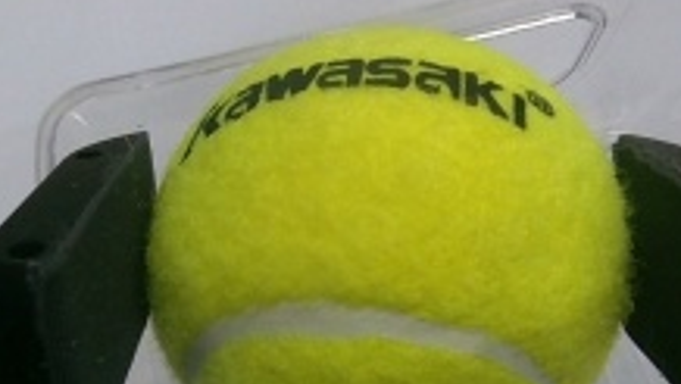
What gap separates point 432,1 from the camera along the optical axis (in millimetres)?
233

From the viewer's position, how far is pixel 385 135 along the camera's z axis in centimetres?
8.4

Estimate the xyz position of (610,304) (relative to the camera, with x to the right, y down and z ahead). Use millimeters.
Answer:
(37, 15, 91)

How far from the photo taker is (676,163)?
98 mm

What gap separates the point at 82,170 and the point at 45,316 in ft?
0.089

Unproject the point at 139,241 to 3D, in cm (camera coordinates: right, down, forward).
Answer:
(-3.0, 0.7, 10.0)

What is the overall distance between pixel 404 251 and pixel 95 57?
0.601ft

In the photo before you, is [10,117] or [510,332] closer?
[510,332]

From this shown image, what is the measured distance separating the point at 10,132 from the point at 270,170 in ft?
0.540

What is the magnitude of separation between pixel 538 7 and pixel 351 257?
177 millimetres

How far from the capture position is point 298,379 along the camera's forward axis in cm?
8.2

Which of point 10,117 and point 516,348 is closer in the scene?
point 516,348

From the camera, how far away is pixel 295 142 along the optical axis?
0.282 feet

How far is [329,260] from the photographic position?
8.0 cm

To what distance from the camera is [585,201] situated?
0.090 metres

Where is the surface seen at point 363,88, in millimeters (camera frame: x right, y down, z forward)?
(3, -13, 88)

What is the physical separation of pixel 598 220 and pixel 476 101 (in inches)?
0.90

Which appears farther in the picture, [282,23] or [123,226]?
[282,23]

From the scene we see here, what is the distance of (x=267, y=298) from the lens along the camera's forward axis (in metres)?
0.083

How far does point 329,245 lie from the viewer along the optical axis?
80 millimetres
